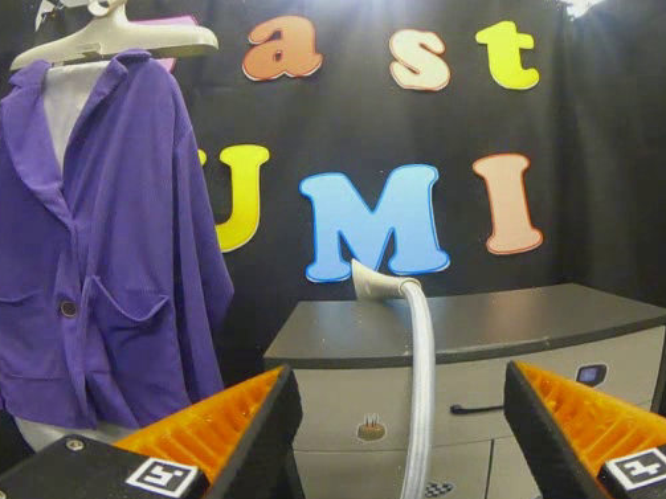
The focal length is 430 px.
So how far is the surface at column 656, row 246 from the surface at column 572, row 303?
15.9 in
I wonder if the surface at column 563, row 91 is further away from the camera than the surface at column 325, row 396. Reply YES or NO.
YES
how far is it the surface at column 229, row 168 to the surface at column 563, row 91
38.2 in
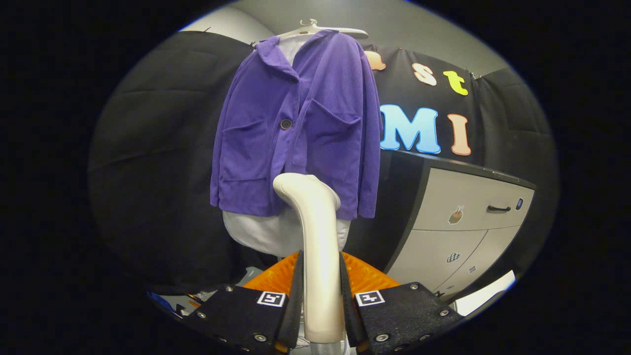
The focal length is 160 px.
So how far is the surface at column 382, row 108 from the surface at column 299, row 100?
27.5 in
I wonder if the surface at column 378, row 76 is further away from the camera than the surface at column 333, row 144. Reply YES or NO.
YES
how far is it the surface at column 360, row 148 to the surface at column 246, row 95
11.9 in
